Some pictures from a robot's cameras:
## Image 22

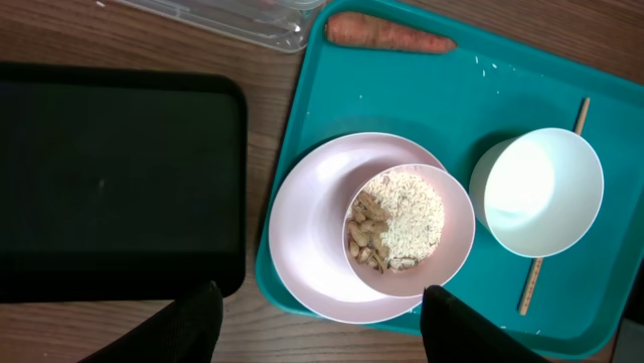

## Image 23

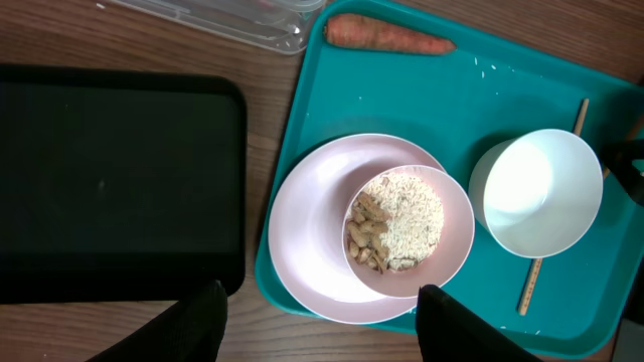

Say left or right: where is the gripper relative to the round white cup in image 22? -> left
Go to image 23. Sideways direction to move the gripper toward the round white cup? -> right
